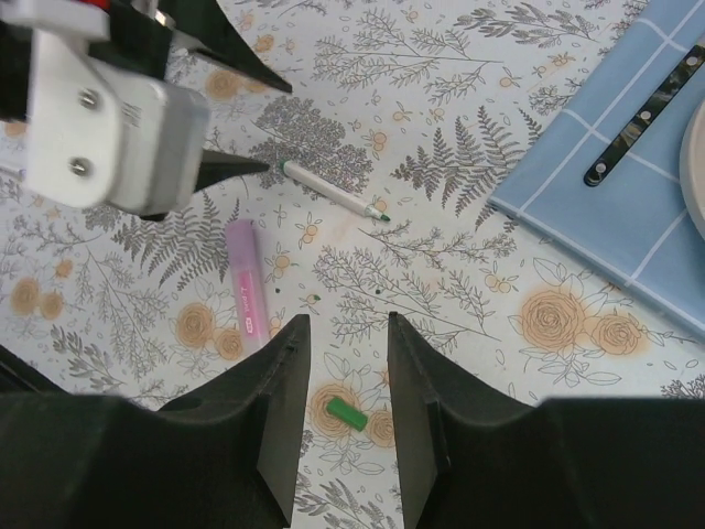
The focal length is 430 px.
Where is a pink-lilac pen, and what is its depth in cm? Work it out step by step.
Position in the image: (247, 281)
Opposite edges: (233, 288), (262, 284)
Apparent size = √((262 - 233)² + (288 - 284)²) = 29 px
Actual size ≈ 2.3 cm
Distance = focal length · actual size / apparent size = 430 · 2.3 / 29 = 34.1 cm
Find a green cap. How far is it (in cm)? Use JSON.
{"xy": [346, 413], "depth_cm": 31.9}
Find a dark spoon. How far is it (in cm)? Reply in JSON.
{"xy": [644, 116], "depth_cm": 29.4}
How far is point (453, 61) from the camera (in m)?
0.36
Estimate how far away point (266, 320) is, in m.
0.35
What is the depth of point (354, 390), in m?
0.33
